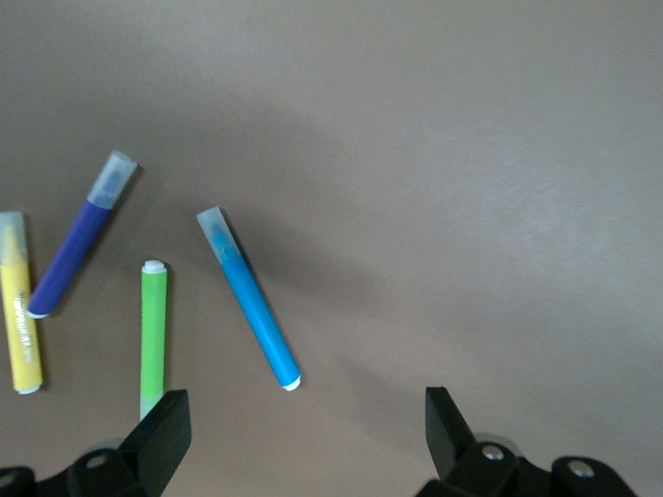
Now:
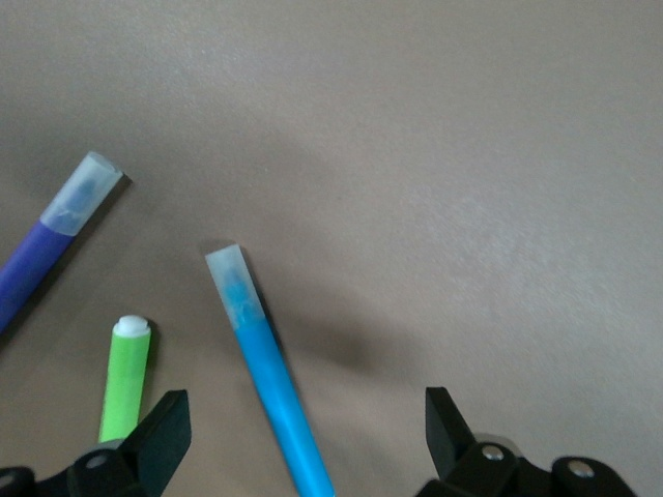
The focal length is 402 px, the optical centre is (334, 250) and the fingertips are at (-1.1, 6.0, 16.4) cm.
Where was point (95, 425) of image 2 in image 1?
[138, 337]
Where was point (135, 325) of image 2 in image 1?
[156, 266]
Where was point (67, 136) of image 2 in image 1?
[98, 141]
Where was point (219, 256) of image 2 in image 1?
[204, 215]
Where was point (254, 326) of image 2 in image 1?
[233, 262]
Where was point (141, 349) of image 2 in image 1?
[161, 282]
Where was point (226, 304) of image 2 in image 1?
[213, 247]
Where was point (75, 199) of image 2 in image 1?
[107, 184]
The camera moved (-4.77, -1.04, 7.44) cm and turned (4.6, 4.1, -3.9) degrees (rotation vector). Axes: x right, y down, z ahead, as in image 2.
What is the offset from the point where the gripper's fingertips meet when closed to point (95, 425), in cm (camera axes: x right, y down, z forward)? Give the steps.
Match in image 1: (138, 337)
Lens distortion: small
Corrected for the turn = (138, 337) rotated by (-4.6, -4.1, 3.9) degrees = (90, 360)
Disparity in y = 360 - 425 = -65 px
Pixels from centre = 360 - 250 = 110 px
Depth = (focal length * move down - pixels from centre * move ahead) / disparity = (402 * (-1.04) - 110 * 7.44) / (-65) = (-418.08 - 818.4) / (-65) = -1236.48 / (-65) = 19.0 cm
Right of the camera ≈ -11.4 cm
Down from the camera ≈ 8.4 cm
Offset = (right, down, depth) - fingertips = (-11.4, 8.4, 19.0) - (-1.1, 6.0, 16.4) = (-10.3, 2.4, 2.6) cm
Between the fingers? no
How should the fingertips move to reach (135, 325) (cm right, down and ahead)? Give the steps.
Match in image 1: (156, 266)
Lens distortion: small
Corrected for the turn = (156, 266) rotated by (-4.6, -4.1, 3.9) degrees = (117, 286)
Disparity in y = 286 - 325 = -39 px
Pixels from centre = 286 - 250 = 36 px
Depth = (focal length * move down - pixels from centre * move ahead) / disparity = (402 * (-1.04) - 36 * 7.44) / (-39) = (-418.08 - 267.84) / (-39) = -685.92 / (-39) = 17.6 cm
Right of the camera = (x - centre x) * depth / focal length = (135 - 334) * 17.6 / 402 = -8.7 cm
Down from the camera = (y - centre y) * depth / focal length = (325 - 250) * 17.6 / 402 = 3.3 cm
Offset = (right, down, depth) - fingertips = (-8.7, 3.3, 17.6) - (-1.1, 6.0, 16.4) = (-7.6, -2.7, 1.2) cm
Between the fingers? no
